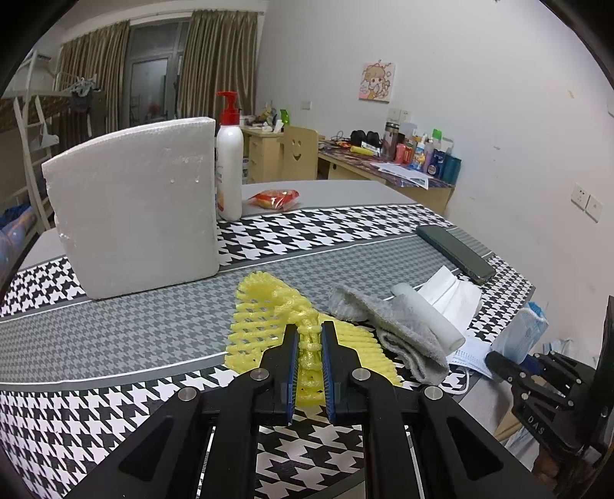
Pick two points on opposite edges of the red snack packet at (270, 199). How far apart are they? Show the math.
True span ≈ 8.3 cm
Endpoints: (249, 199), (296, 199)
Apparent span = 296 − 249 = 47 px
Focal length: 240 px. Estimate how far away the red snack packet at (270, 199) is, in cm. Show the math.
Depth = focal length × true span / apparent span = 240 × 8.3 / 47 = 42.4 cm
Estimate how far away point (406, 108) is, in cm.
108.4
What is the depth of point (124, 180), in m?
0.14
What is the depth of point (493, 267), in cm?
32.0
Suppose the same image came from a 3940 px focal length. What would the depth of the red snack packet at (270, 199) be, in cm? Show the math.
Depth = focal length × true span / apparent span = 3940 × 8.3 / 47 = 695.8 cm
